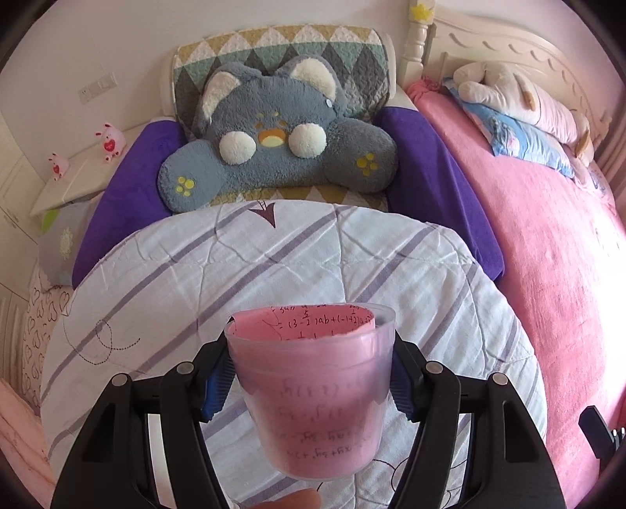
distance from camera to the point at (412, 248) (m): 0.19
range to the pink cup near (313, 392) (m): 0.06
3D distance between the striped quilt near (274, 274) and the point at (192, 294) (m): 0.07
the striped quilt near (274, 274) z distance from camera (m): 0.18
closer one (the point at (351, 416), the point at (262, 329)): point at (351, 416)
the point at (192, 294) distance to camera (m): 0.17
